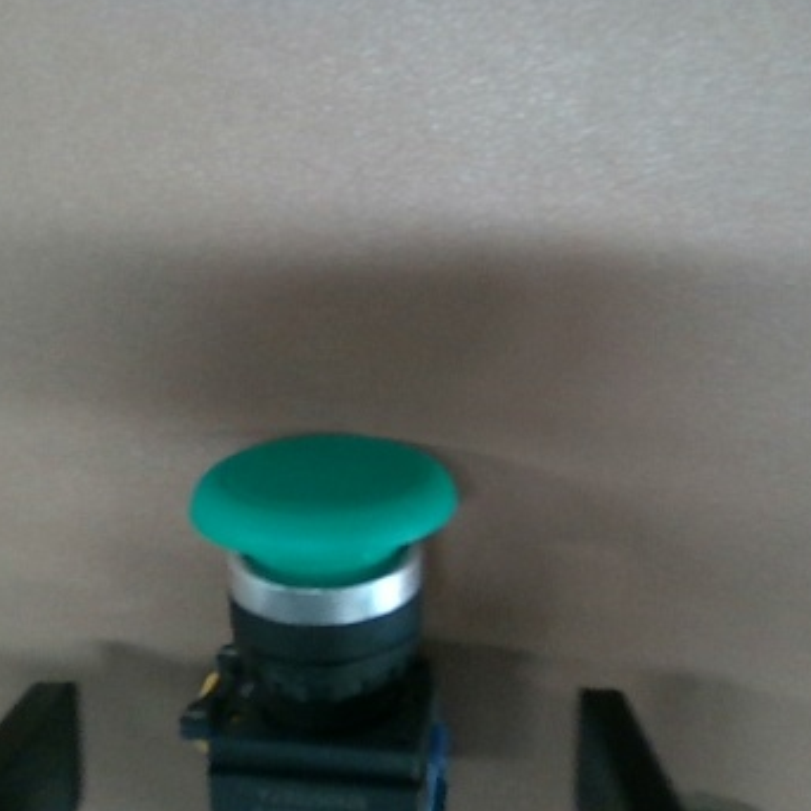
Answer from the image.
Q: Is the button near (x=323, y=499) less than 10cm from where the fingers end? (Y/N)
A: Y.
